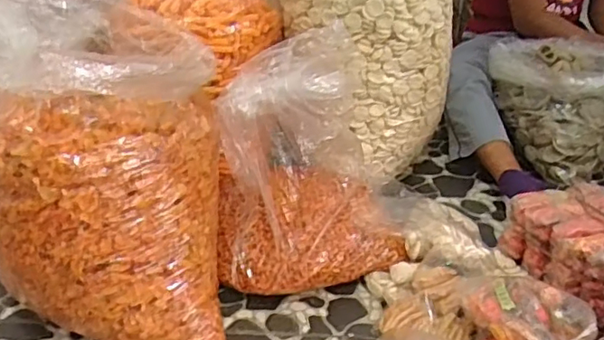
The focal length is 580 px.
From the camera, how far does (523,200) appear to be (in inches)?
40.74

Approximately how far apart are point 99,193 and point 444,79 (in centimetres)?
75.2

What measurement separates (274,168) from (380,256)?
261 millimetres

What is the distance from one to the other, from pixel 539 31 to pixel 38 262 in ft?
4.242

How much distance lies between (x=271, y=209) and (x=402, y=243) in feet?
0.827

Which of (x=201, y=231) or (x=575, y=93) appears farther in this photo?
(x=575, y=93)

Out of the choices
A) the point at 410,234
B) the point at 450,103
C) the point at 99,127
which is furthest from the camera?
the point at 450,103

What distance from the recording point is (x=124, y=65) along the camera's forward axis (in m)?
0.780

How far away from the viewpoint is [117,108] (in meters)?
0.838

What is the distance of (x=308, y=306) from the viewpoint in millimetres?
1030

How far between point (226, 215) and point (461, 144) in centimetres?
61.8

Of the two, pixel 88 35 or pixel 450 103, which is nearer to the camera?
pixel 88 35

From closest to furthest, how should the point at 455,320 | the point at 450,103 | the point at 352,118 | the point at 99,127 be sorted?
the point at 99,127 → the point at 455,320 → the point at 352,118 → the point at 450,103

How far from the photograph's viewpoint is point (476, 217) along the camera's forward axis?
1.232 m

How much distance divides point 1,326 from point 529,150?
3.741 ft

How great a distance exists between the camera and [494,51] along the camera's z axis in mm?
1392

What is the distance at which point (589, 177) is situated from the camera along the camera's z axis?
51.04 inches

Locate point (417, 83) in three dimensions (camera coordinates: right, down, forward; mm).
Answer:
(233, -175, 1168)

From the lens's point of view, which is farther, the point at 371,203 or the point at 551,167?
the point at 551,167

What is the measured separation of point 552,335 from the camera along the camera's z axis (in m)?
0.825

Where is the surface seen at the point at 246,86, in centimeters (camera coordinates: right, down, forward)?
(-9.4, -14.2, 97.8)

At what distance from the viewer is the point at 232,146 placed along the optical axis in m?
1.026

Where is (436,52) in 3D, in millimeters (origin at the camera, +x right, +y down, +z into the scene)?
(269, -234, 1154)
